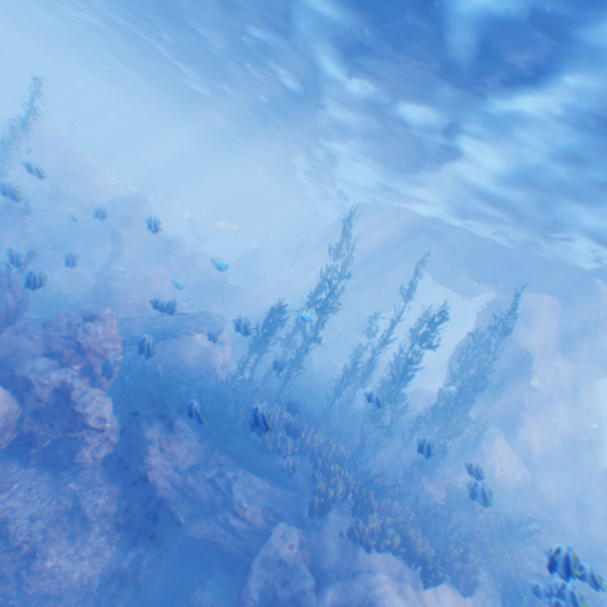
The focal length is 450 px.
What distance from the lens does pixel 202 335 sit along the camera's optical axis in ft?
58.7

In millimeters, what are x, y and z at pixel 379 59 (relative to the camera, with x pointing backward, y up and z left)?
(-14513, 7971, -2525)

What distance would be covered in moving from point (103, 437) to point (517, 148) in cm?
1518

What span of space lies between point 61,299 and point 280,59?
1288 centimetres

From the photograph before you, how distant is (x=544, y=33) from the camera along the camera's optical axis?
9.56 meters

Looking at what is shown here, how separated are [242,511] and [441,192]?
19.0 metres

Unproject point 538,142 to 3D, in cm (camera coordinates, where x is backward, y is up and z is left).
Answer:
(-1386, 515, -755)

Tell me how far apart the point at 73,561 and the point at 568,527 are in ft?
57.9

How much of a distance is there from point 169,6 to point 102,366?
55.7 ft

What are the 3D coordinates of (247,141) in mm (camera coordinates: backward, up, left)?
(-39556, 14124, 4762)

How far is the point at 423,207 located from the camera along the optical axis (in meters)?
28.7

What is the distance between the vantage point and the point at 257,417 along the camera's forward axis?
9.59 m

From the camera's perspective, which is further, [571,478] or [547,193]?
[571,478]

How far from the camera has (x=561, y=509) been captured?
21.4 metres

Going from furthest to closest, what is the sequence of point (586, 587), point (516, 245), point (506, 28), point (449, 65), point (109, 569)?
point (516, 245) > point (586, 587) > point (449, 65) > point (109, 569) > point (506, 28)

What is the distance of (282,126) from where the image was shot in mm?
28589

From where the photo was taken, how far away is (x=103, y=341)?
11.4 m

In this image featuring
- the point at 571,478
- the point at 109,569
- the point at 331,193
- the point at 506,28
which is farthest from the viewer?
the point at 331,193

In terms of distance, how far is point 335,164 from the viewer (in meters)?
30.3

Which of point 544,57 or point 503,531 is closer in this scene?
point 544,57

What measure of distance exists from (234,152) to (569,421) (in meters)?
40.8

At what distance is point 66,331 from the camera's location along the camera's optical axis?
1106 cm
